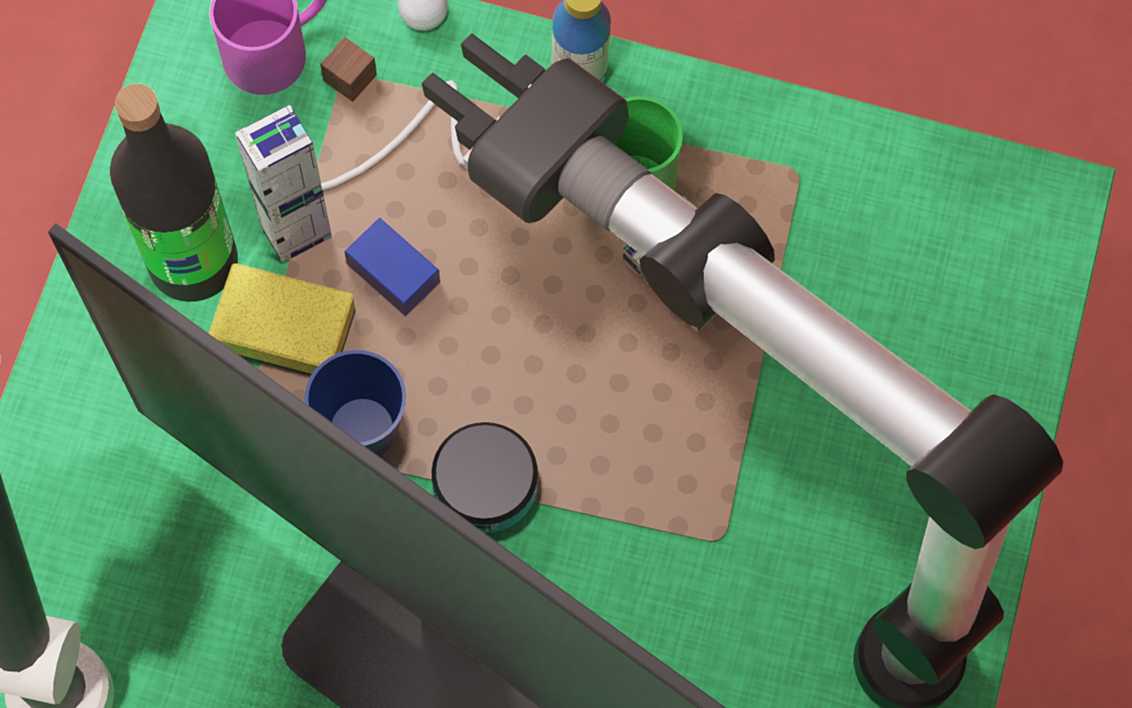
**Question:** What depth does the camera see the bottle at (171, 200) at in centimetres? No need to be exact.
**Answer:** Roughly 174 centimeters.

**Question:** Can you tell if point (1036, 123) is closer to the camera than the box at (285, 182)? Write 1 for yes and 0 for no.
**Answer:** 0

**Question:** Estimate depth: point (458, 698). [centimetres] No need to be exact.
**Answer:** Roughly 181 centimeters.

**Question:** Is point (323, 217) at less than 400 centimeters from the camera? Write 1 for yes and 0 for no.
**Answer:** 1

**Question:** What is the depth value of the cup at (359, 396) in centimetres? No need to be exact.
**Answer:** Roughly 189 centimeters.

